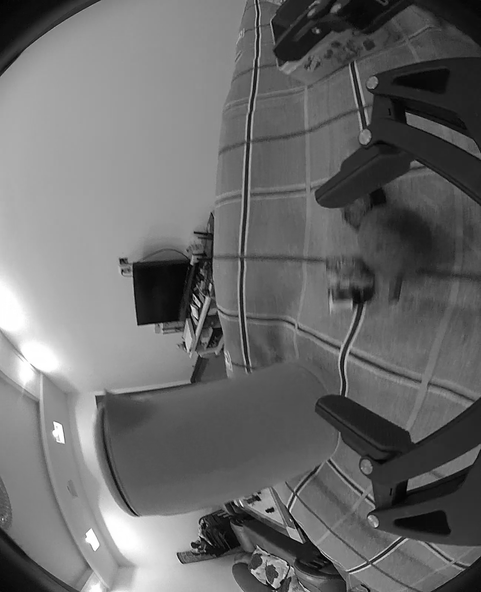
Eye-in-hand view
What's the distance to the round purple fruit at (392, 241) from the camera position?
10.7 cm
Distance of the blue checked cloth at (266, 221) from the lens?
25.2 cm
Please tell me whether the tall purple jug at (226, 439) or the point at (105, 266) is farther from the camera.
The point at (105, 266)
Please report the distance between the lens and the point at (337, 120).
16.4 cm
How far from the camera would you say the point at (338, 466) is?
19.6 cm
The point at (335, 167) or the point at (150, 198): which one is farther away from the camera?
The point at (150, 198)
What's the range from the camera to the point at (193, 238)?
155.9 cm
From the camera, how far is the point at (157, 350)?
278.1 cm
